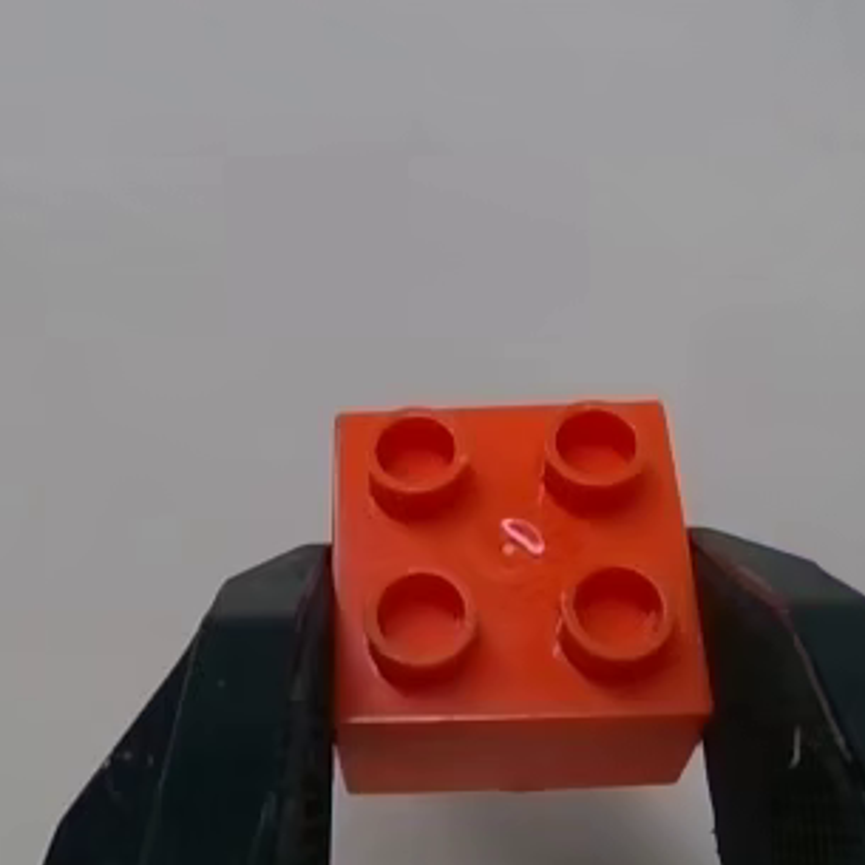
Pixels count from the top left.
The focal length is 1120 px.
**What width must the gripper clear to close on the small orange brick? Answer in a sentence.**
I'd estimate 1.1 in.

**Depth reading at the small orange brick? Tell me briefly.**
Looks like 3.5 in.

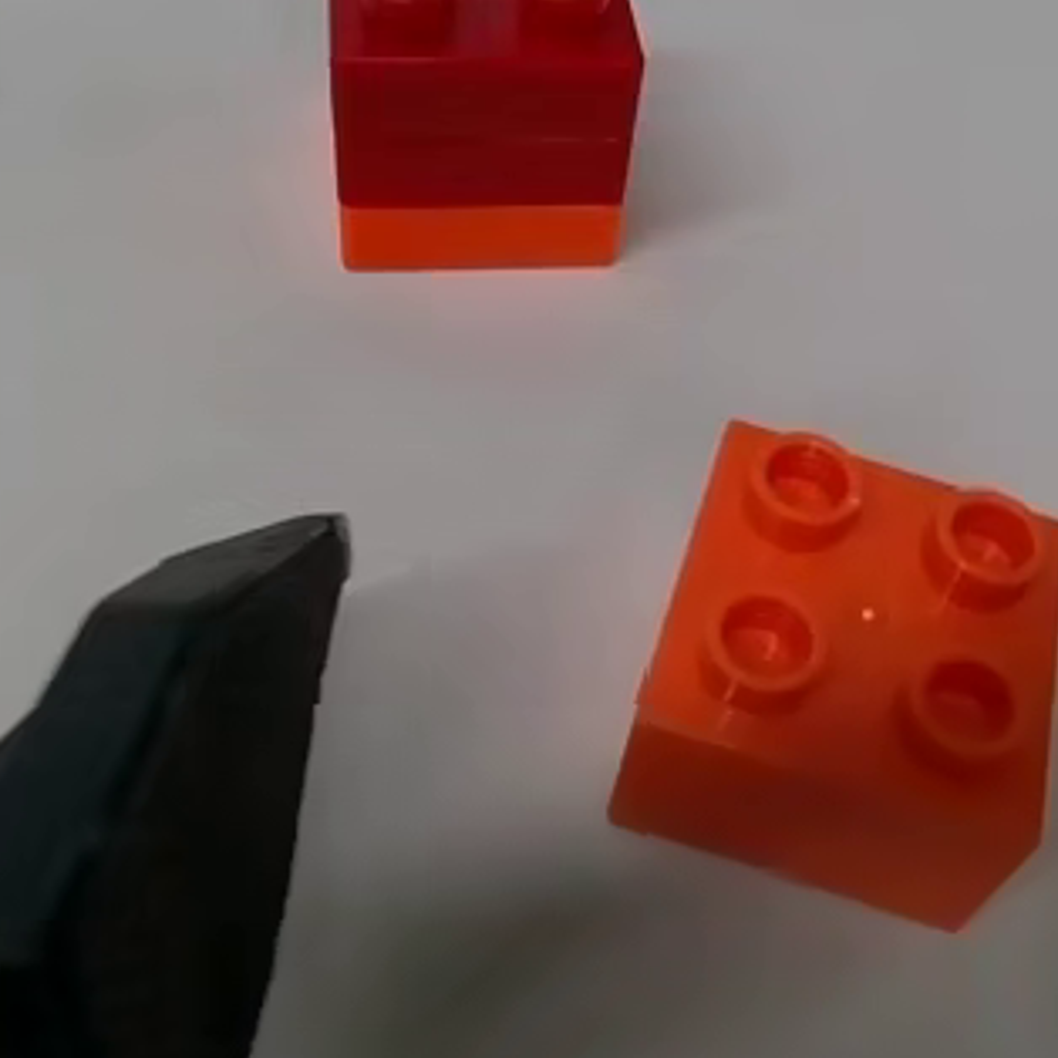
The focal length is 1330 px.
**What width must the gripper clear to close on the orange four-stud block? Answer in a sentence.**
I'd estimate 1.2 in.

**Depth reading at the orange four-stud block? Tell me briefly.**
Looks like 4.1 in.

